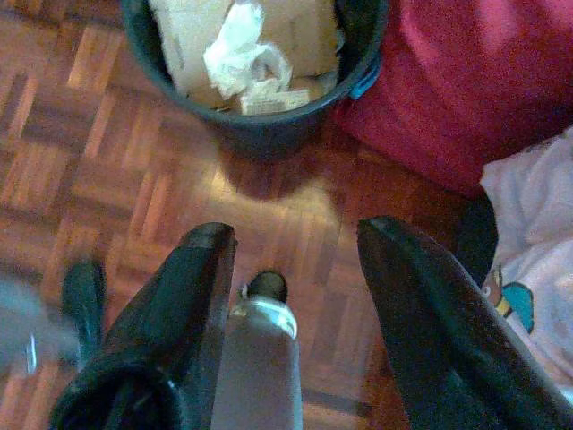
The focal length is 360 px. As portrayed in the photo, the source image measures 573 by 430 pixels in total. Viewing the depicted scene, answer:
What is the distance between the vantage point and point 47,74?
68.4 cm

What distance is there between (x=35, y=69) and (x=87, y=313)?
46.7cm

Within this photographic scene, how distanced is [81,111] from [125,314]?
0.737 meters

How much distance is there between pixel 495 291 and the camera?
0.401m

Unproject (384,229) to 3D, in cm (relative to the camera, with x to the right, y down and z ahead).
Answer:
(2.5, 0.4, 9.0)

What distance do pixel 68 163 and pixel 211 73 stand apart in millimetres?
349

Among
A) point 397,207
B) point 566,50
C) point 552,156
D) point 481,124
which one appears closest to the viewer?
point 566,50

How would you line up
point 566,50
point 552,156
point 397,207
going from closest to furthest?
1. point 566,50
2. point 552,156
3. point 397,207

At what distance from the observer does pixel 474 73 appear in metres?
0.380

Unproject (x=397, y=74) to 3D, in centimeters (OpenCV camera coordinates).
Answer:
(14.5, -17.5, 45.6)

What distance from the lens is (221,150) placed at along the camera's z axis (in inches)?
26.35

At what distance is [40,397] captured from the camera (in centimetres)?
64.6

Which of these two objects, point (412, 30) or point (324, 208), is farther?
point (324, 208)

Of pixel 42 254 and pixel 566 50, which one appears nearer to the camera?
pixel 566 50

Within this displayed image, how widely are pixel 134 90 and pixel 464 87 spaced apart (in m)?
0.563

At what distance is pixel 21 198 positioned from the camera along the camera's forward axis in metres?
0.668

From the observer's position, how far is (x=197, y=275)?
2.63 inches

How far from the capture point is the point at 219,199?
66.3cm

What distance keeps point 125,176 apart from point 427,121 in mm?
522

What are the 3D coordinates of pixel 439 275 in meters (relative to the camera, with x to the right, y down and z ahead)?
(0.029, 0.012, 0.067)

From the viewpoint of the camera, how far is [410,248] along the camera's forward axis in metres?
0.075

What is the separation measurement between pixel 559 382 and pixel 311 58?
1.492 feet
